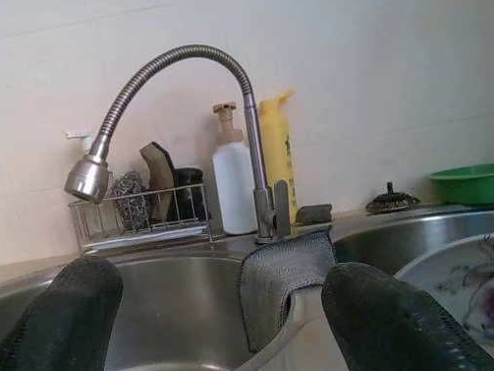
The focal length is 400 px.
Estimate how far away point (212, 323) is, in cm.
53.1
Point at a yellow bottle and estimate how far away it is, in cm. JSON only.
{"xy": [274, 125], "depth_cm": 58.7}
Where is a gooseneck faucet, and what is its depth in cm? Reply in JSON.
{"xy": [86, 182], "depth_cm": 40.5}
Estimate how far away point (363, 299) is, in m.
0.084
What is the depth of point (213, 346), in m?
0.536
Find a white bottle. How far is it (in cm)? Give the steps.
Pixel: (232, 159)
Endpoints: (223, 103), (242, 234)
Apparent size = √((242 - 223)² + (234 - 103)²) = 132 px
True size ≈ 19.2 cm
Distance = focal length · true size / apparent size = 400 · 19.2 / 132 = 58.2 cm
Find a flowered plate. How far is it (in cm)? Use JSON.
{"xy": [464, 274], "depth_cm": 31.7}
